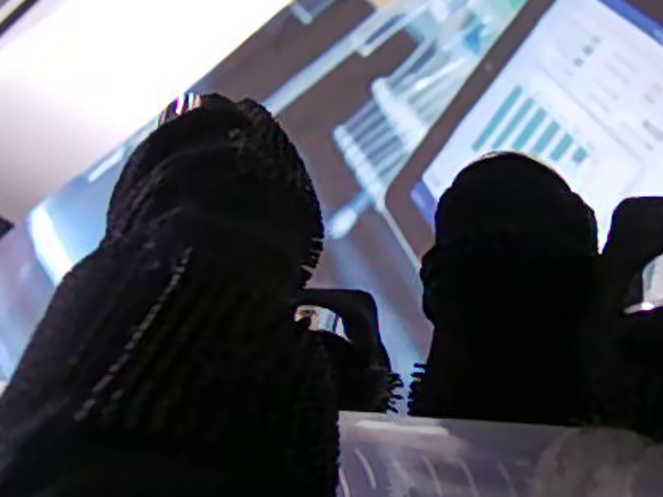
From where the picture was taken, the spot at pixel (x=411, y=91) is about 98 cm away.
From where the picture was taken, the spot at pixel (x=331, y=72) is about 108 cm away.
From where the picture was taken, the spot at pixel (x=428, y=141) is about 92 cm away.
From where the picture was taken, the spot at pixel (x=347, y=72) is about 106 cm away.
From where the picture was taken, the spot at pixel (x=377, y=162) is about 95 cm away.
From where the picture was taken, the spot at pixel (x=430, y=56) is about 99 cm away.
